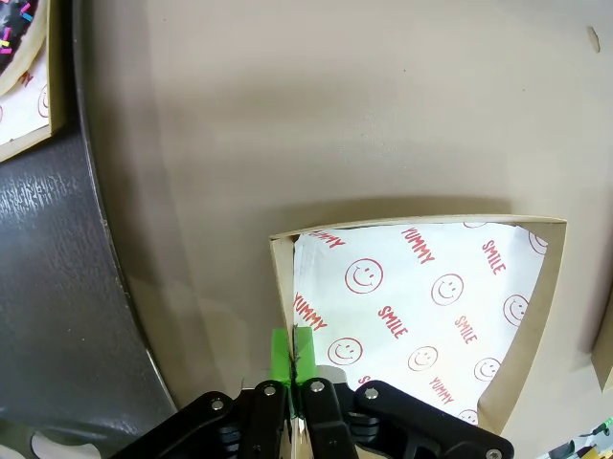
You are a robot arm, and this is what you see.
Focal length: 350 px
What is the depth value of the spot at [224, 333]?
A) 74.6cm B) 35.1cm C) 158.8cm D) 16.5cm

D) 16.5cm

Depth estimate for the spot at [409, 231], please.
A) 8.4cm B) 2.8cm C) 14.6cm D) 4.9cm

C) 14.6cm

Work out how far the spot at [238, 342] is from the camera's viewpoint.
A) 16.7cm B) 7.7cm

A) 16.7cm

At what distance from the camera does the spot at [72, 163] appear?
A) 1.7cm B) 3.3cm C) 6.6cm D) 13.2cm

D) 13.2cm

